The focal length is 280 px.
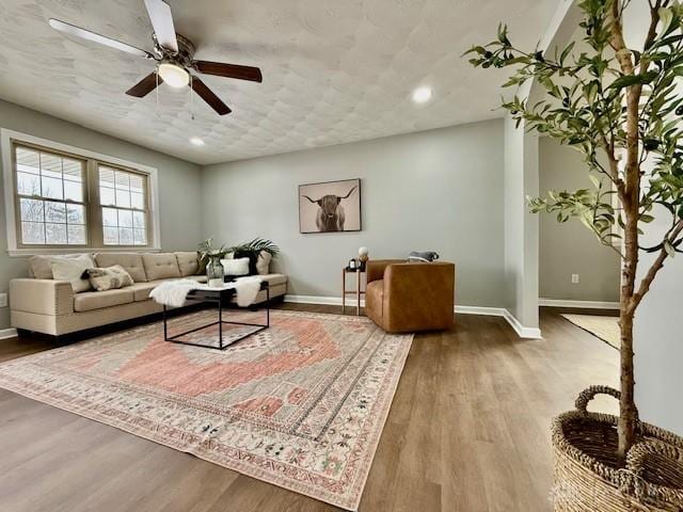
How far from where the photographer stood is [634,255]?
0.73 m

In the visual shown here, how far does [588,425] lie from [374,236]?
11.0ft

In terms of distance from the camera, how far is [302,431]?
53.7 inches

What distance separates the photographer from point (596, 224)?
0.79 metres

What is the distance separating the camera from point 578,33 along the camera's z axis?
6.48ft

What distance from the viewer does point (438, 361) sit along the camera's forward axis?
2189mm

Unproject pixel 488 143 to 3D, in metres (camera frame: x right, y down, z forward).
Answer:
(1.90, -1.46, 3.56)

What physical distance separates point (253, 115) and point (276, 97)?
0.53 metres

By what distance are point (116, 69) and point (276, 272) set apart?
312 cm

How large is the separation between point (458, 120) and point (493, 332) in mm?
2618

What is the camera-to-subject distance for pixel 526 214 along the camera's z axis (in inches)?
105

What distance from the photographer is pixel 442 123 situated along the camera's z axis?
3.60 metres

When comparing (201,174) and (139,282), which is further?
(201,174)

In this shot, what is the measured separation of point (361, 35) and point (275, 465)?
2.73 metres

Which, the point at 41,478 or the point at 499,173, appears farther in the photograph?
the point at 499,173

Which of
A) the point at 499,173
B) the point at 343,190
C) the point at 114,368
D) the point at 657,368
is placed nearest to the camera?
the point at 657,368

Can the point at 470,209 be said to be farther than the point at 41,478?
Yes

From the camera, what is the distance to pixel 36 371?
80.8 inches

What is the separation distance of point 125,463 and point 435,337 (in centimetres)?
244

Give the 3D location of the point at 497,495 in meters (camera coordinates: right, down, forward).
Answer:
(0.57, 0.88, 1.01)

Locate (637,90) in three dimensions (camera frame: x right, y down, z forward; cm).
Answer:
(74, -42, 69)

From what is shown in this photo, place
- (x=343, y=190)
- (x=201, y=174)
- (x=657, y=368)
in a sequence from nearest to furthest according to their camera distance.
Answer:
(x=657, y=368)
(x=343, y=190)
(x=201, y=174)

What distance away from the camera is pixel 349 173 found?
13.8ft
